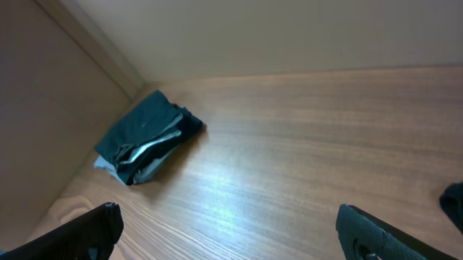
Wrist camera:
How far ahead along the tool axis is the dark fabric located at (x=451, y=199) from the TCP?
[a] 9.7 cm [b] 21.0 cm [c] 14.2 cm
b
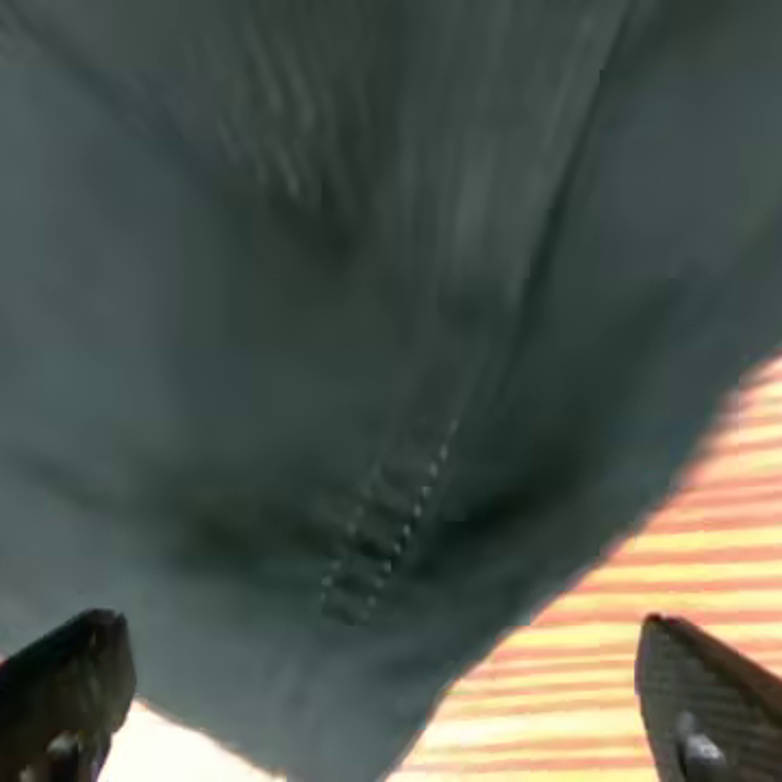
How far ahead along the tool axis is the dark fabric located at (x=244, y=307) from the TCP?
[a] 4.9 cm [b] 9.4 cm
a
